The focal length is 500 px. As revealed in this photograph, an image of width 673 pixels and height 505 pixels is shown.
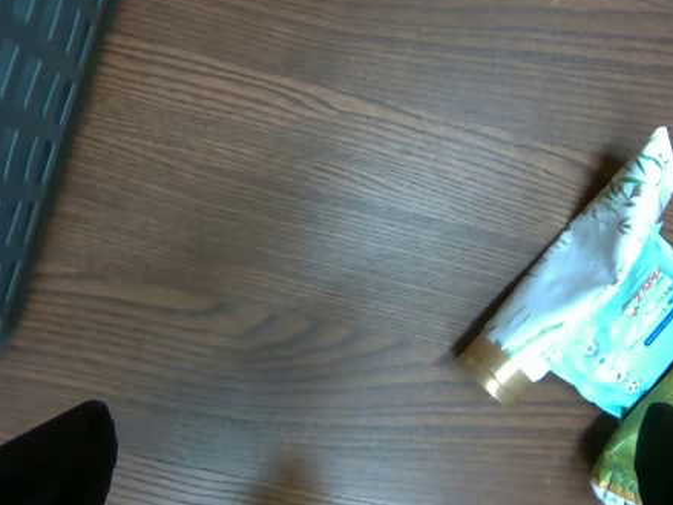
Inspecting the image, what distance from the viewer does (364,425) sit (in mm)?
362

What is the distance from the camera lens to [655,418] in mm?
84

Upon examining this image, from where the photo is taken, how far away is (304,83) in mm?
351

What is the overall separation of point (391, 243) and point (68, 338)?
234mm

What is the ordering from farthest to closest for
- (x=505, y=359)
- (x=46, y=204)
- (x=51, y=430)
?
(x=46, y=204), (x=505, y=359), (x=51, y=430)

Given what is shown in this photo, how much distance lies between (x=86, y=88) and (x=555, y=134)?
330 millimetres

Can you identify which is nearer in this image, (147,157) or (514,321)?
(514,321)

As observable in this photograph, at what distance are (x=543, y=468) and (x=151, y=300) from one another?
0.314m

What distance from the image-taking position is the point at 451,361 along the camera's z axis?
1.183ft

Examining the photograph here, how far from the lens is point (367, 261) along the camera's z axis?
1.170 feet

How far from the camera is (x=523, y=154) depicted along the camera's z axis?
35.6cm

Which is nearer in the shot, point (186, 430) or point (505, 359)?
point (505, 359)

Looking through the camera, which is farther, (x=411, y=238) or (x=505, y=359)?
(x=411, y=238)

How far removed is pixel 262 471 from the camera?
1.185 ft

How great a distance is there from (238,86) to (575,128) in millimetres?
245

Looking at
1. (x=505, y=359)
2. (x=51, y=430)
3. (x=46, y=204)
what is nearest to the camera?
(x=51, y=430)

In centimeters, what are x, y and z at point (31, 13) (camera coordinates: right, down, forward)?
(-14.0, -11.0, 23.7)

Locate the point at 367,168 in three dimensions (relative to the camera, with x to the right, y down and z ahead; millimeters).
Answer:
(22, -60, 354)

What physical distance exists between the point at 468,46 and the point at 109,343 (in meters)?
0.329

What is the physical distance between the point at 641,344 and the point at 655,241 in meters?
0.074

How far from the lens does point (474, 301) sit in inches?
14.14

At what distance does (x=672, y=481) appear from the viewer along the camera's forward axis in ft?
0.245

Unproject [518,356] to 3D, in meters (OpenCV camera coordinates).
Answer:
(0.117, 0.067, 0.312)
